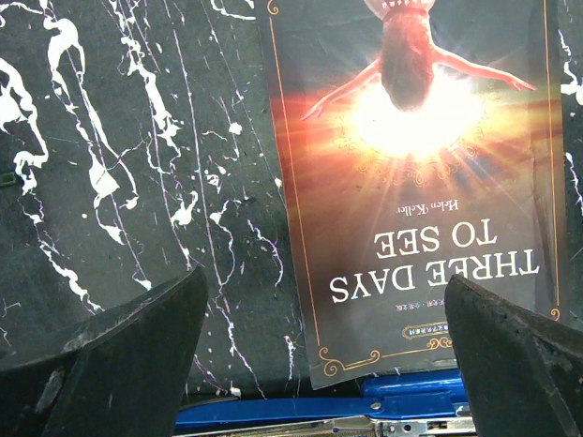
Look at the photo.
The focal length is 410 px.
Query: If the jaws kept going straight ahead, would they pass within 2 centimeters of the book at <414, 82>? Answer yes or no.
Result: No
